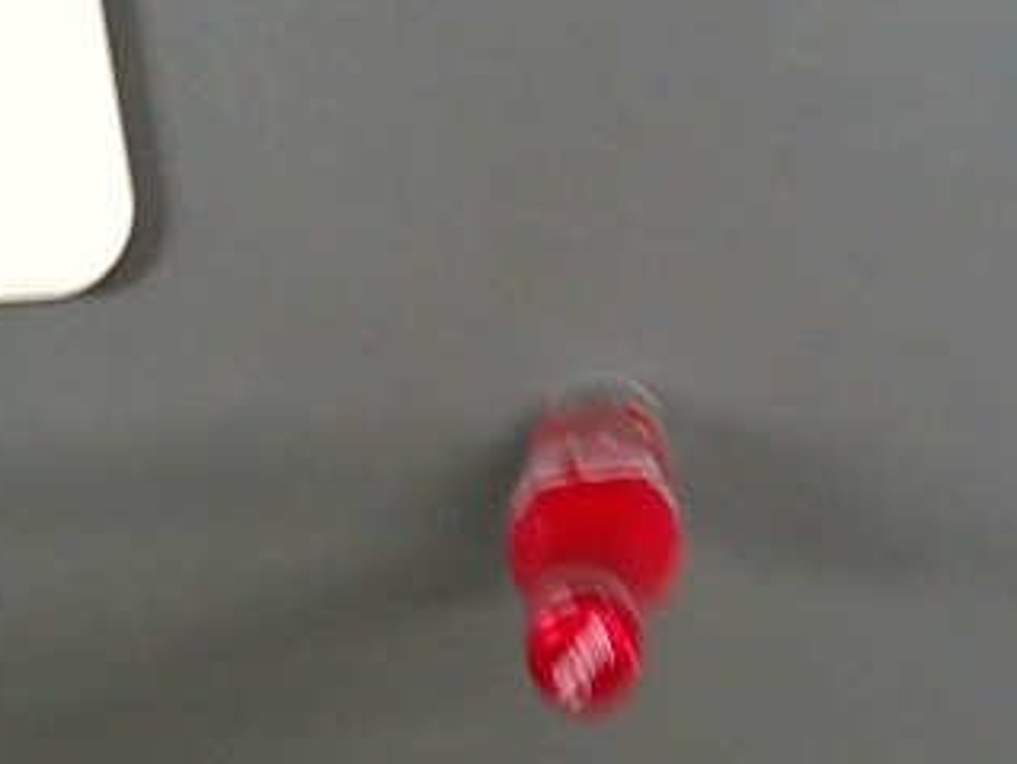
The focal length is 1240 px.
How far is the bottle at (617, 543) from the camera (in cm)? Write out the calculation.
Physical size ~ 5.2 cm
Opposite edges: (509, 559), (679, 535)
Apparent size = sqrt((679 - 509)**2 + (559 - 535)**2) = 172 px
Depth = focal length * physical size / apparent size = 1240 * 5.2 / 172 = 37.5 cm
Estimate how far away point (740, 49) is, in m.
0.42
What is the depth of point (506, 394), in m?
0.46
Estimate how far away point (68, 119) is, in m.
0.43
